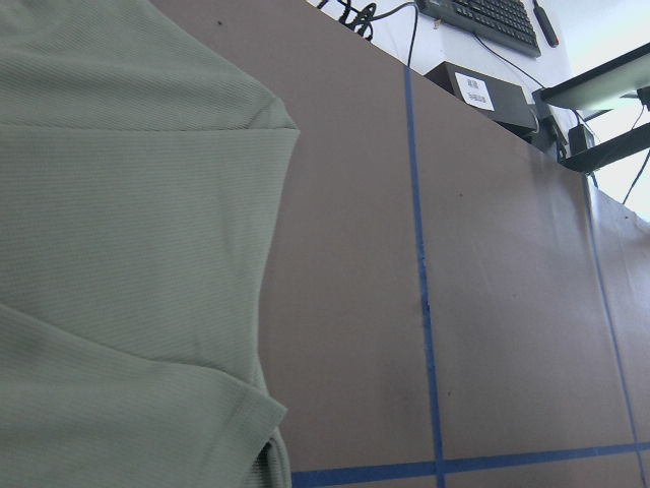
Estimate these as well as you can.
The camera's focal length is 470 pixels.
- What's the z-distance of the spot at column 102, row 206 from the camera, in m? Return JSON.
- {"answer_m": 0.26}
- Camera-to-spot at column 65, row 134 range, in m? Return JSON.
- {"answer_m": 0.26}
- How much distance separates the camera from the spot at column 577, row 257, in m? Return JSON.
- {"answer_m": 0.66}
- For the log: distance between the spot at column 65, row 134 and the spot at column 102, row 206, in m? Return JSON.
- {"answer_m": 0.04}
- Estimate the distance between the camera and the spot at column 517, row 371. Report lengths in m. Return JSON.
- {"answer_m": 0.48}
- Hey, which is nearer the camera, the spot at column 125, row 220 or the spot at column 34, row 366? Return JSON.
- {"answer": "spot at column 34, row 366"}
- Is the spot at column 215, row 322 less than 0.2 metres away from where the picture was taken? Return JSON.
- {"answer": false}
